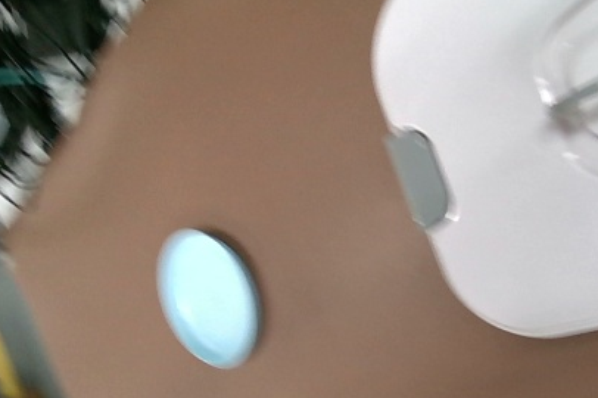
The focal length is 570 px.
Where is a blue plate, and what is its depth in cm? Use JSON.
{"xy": [208, 297], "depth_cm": 77.0}
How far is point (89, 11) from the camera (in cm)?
77.7
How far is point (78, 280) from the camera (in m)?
1.01
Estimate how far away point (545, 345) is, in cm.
50.0
